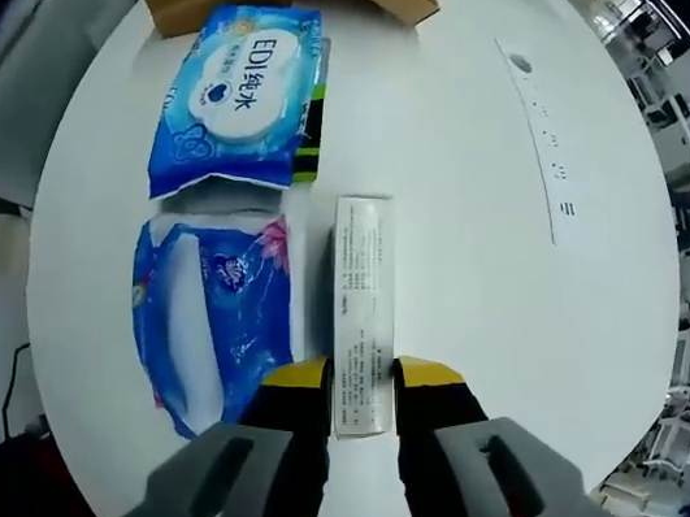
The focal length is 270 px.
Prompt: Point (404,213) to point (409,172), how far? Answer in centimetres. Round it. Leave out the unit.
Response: 3

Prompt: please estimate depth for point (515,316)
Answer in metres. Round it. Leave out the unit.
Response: 0.19

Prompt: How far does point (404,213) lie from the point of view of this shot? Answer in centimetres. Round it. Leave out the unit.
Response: 19

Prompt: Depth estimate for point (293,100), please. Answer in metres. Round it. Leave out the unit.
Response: 0.15

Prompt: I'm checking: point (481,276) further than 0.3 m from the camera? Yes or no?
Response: no

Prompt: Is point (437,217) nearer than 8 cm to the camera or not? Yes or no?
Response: no

